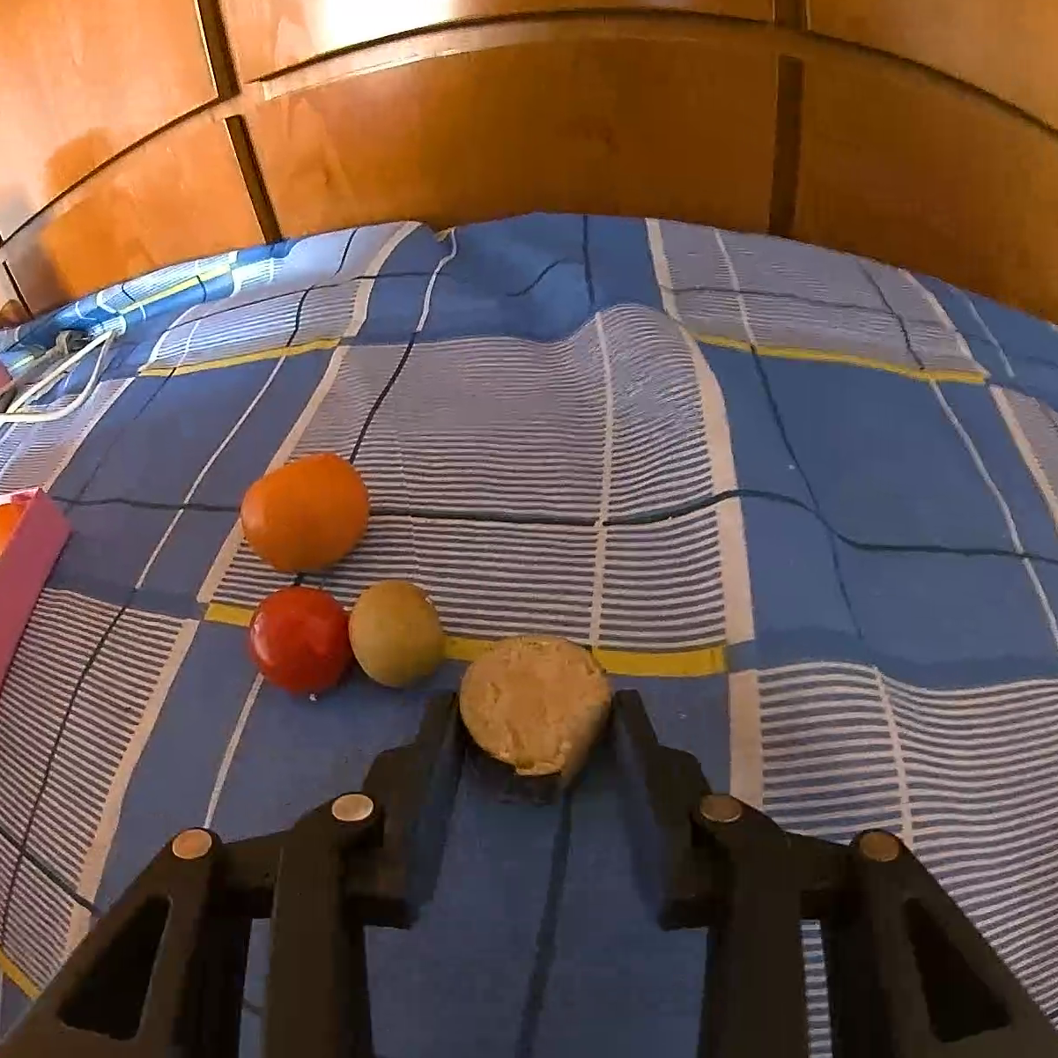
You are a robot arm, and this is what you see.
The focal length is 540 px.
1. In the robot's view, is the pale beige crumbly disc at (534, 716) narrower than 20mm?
No
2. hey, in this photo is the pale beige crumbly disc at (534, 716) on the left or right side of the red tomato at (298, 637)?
Right
